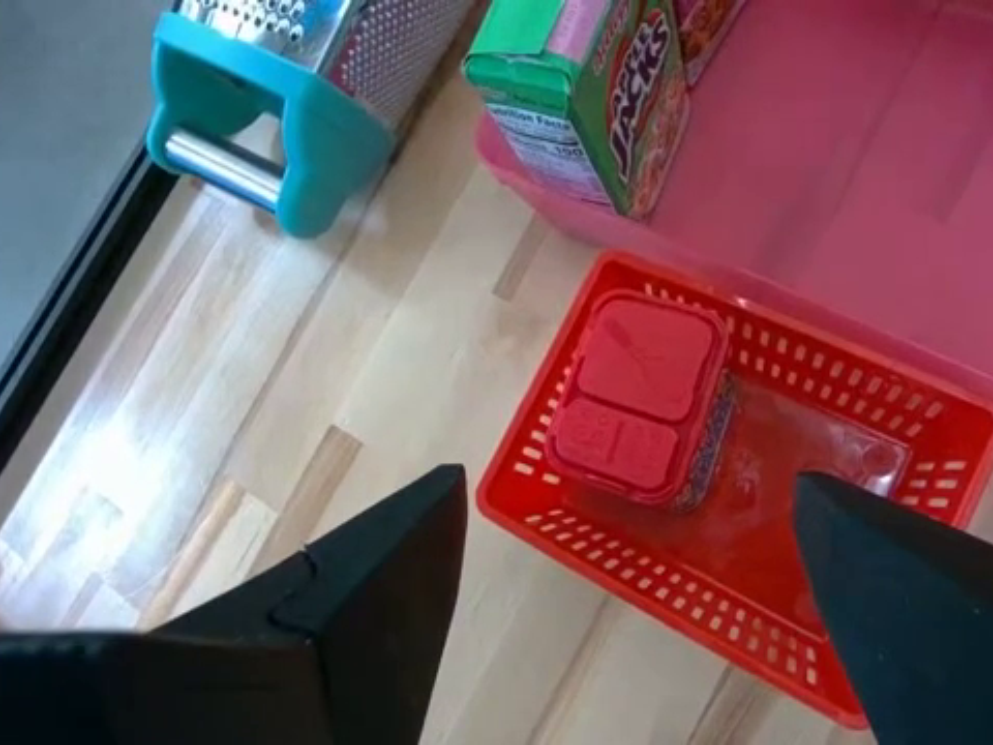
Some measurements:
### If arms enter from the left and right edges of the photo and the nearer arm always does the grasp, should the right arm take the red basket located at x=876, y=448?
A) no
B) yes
B

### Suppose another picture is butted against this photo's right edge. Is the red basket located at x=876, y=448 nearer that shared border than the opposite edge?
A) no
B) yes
B

